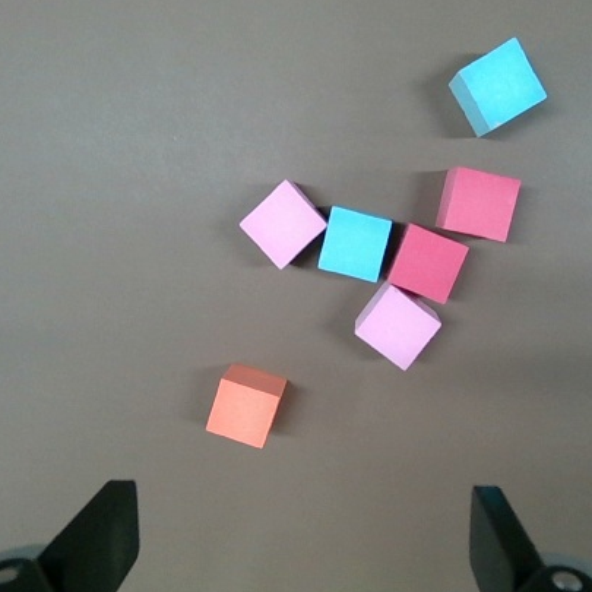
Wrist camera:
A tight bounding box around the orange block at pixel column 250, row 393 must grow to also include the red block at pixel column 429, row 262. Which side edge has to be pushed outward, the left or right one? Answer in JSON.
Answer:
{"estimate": "right"}
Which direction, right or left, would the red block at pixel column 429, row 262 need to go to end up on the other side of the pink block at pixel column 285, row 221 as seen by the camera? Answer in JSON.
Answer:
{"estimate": "left"}
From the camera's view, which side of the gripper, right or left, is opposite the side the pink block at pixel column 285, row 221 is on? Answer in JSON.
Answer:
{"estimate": "right"}
